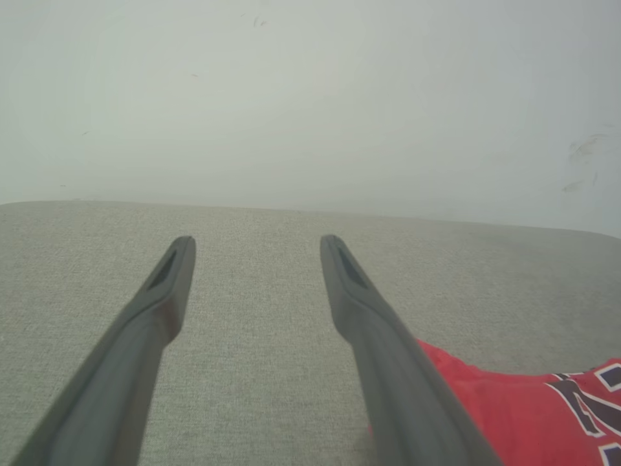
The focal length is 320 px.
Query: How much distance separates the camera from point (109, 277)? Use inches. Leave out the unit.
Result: 11.1
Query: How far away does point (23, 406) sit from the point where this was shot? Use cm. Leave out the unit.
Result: 17.5
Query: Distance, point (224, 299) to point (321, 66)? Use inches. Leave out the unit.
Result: 18.1
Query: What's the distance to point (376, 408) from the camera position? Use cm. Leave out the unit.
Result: 6.8
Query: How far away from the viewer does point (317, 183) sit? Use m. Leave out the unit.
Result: 0.672
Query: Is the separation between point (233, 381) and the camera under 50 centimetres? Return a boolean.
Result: true
